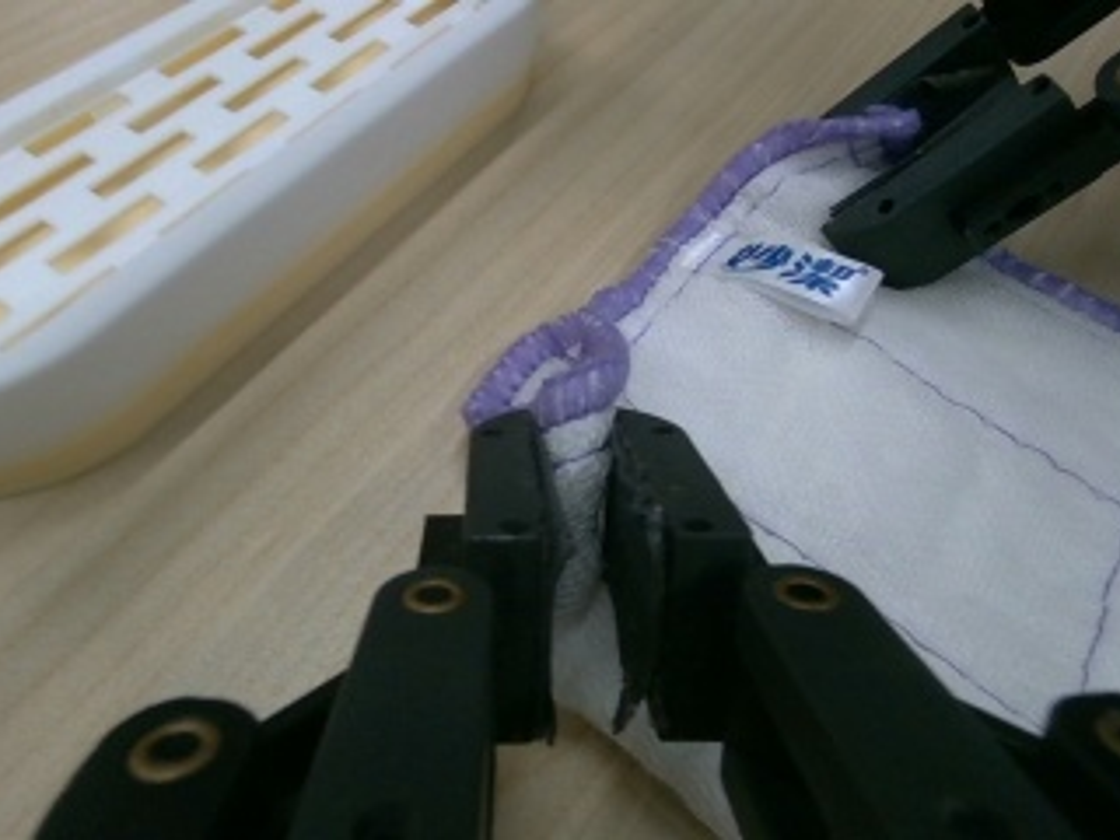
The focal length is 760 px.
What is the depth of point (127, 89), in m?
0.15
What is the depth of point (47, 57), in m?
0.17
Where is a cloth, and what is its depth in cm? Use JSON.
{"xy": [981, 449], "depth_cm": 11.4}
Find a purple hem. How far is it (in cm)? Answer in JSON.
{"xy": [579, 341], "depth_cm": 12.4}
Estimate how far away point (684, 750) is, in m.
0.08
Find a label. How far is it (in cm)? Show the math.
Location: (817, 281)
Edges: (722, 245), (866, 300)
Apparent span = √((866 − 722)² + (300 − 245)²) = 154 px
Actual span ≈ 2.7 cm
Distance = focal length × actual span / apparent span = 760 × 2.7 / 154 = 13.3 cm
